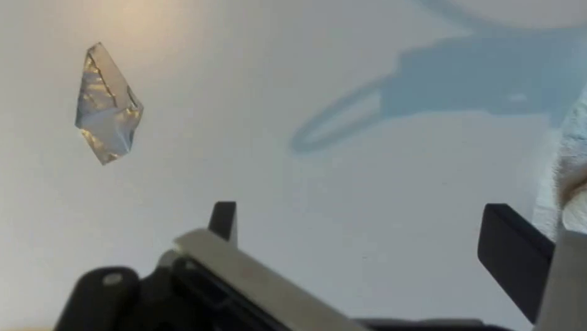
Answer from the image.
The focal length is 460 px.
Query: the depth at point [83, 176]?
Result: 0.318 m.
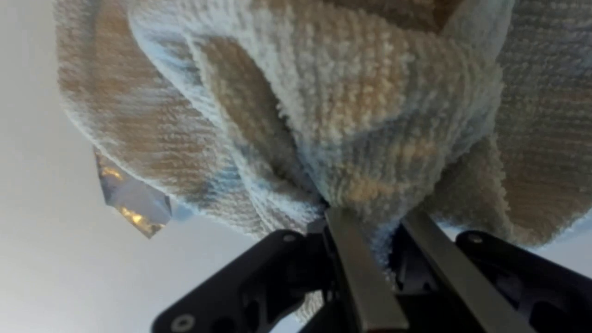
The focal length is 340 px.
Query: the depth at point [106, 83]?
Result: 0.161 m.
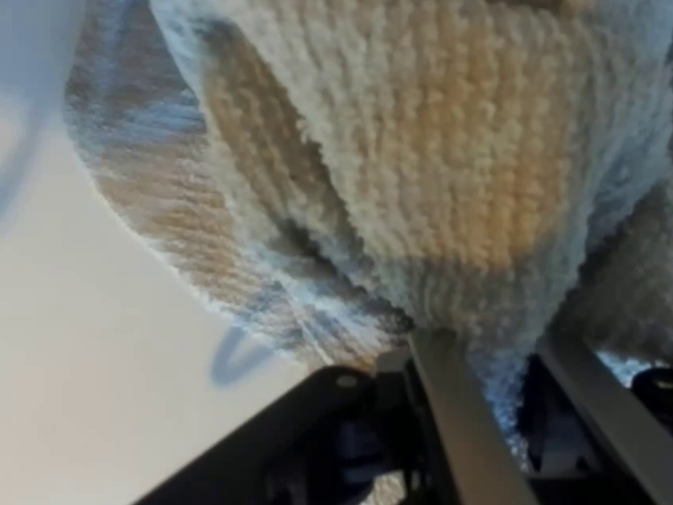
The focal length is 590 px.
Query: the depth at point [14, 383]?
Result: 0.280 m.
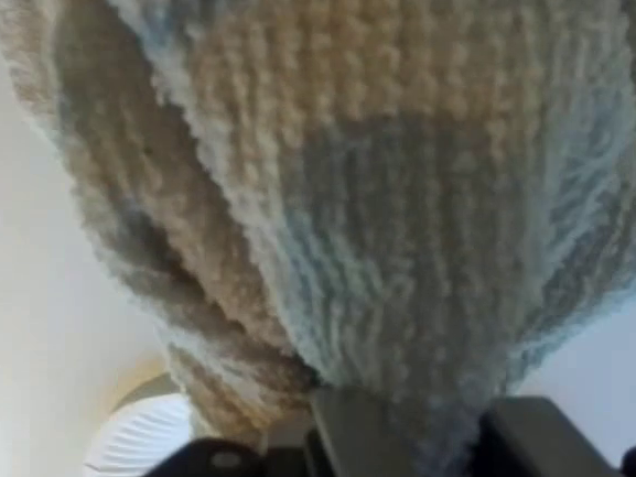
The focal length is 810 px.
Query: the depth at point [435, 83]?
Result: 0.110 m.
